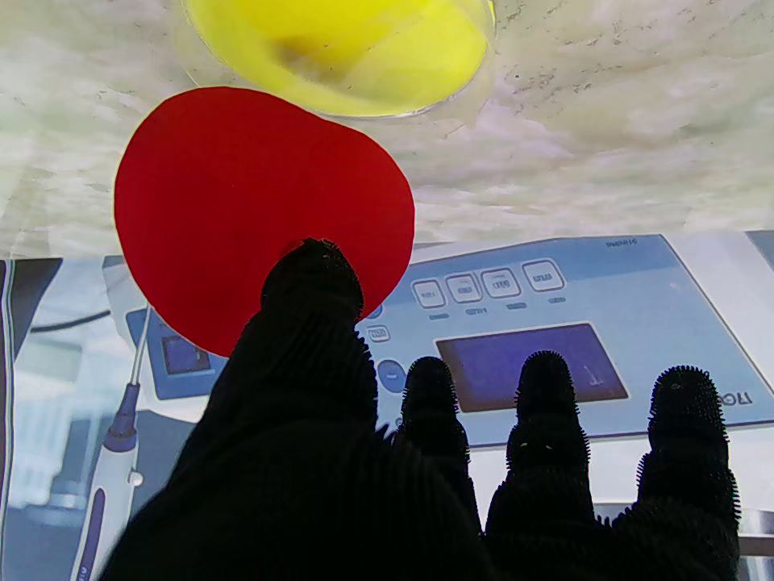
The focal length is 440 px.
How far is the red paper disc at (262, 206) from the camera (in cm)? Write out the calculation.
True span ≈ 8.0 cm
Edge pixels: (123, 248), (397, 166)
Span in the image = √((397 − 123)² + (248 − 166)²) = 286 px
Distance from the camera = focal length × true span / span in the image = 440 × 8.0 / 286 = 12.3 cm
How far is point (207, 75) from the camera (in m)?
0.147
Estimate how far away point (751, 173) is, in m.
0.223
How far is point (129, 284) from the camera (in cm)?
47.0
